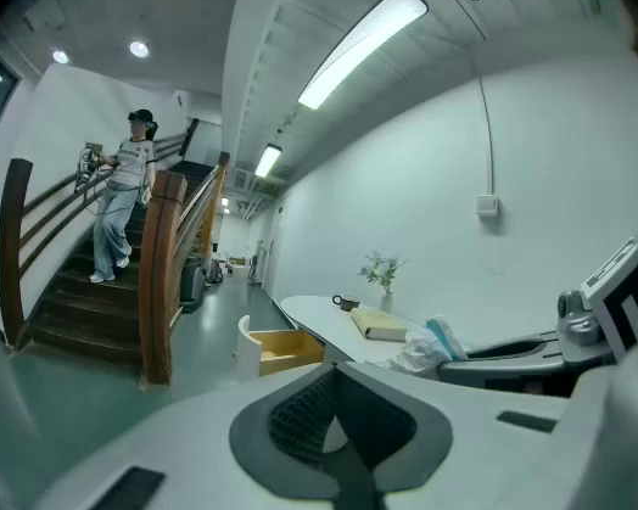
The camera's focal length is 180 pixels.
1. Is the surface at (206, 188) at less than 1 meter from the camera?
No.
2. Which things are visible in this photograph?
A person, a staircase with wooden railings, ceiling lights, a vase of flowers, a mug, a white table, an open drawer, a plastic wrapper and parts of robotic equipment are visible.
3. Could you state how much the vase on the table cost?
The price of the vase cannot be determined from the photograph.
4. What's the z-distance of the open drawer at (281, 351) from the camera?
0.79 meters.
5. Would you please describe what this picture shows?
The picture shows a wide-angle indoor view of a white-walled corridor, with a person wearing a cap and headset on a dark staircase at the left, and a white table holding various items beside robotic equipment at the right.
